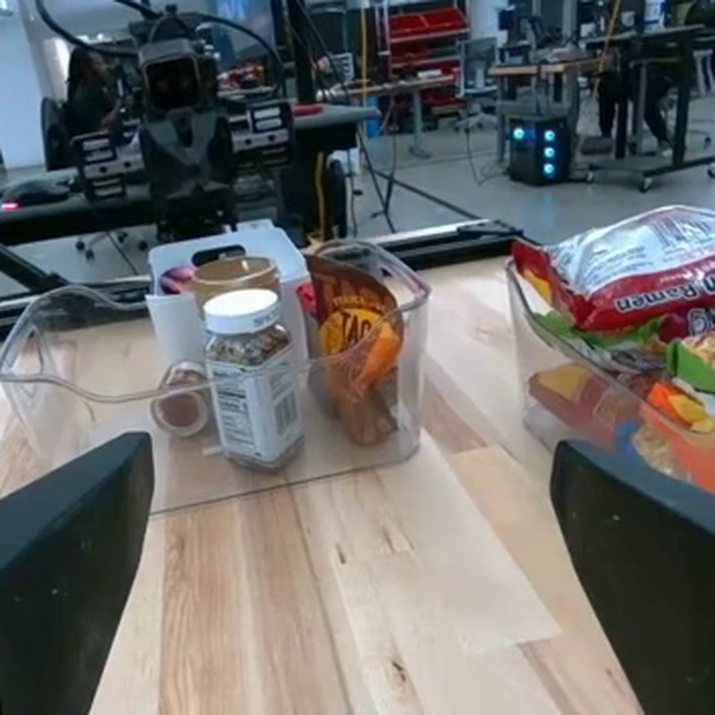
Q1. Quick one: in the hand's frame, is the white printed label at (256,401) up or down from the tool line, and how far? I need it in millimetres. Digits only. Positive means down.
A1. 107

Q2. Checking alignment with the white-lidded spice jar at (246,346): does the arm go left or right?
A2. left

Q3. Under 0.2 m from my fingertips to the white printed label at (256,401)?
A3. No.

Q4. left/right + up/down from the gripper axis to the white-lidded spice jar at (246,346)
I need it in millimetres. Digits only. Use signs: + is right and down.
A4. [-40, 77]

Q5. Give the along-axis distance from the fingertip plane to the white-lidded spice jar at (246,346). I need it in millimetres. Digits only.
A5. 269

